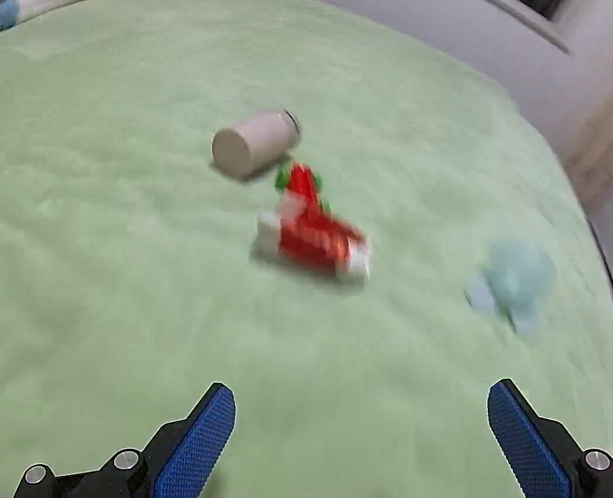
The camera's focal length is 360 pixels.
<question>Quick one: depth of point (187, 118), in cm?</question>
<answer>36.3cm</answer>
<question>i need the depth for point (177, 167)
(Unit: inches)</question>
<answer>11.8in</answer>
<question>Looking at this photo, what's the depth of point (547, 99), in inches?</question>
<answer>66.8in</answer>
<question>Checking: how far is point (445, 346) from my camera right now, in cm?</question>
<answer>24.0cm</answer>
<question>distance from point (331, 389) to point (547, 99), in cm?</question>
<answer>229.8cm</answer>
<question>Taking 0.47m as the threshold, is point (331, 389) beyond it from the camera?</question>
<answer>no</answer>
